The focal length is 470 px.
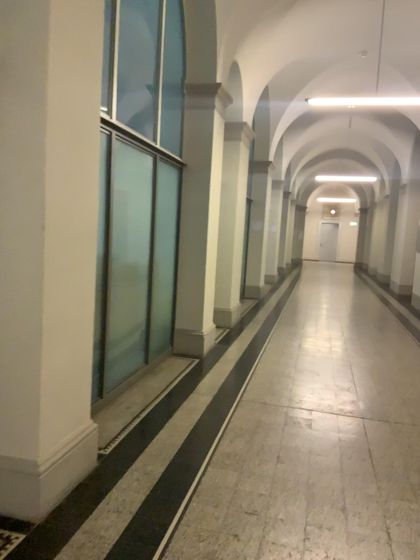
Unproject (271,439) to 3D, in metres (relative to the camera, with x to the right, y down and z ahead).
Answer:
(0.43, 1.16, 3.28)

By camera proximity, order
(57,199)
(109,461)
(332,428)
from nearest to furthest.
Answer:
1. (57,199)
2. (109,461)
3. (332,428)

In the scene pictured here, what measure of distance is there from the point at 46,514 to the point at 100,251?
5.71 feet

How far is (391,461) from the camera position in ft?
10.0

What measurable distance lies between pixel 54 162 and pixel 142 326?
2498 mm

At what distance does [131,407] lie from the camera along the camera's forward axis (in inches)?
145

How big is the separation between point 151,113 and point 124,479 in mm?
3108

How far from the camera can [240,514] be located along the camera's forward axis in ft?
7.90

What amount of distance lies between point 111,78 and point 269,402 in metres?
2.84

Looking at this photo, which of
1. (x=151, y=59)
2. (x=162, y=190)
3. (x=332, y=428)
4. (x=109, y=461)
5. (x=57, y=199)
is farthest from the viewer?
(x=162, y=190)

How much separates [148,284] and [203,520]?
8.42 feet

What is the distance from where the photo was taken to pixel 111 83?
342 cm

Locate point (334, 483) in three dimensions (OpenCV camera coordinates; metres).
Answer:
(0.74, 1.23, 2.75)

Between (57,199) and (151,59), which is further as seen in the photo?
(151,59)

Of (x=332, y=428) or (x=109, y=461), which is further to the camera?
(x=332, y=428)

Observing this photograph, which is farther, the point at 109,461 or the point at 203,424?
the point at 203,424

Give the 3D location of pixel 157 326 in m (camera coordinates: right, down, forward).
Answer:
(-0.54, 0.55, 4.93)

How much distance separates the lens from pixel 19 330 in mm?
2289

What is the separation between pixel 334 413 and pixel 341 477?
3.36 ft

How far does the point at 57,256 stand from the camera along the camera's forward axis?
2287 millimetres

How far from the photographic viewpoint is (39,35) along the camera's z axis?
2129mm

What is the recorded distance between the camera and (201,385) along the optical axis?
170 inches

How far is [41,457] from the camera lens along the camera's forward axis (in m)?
2.30
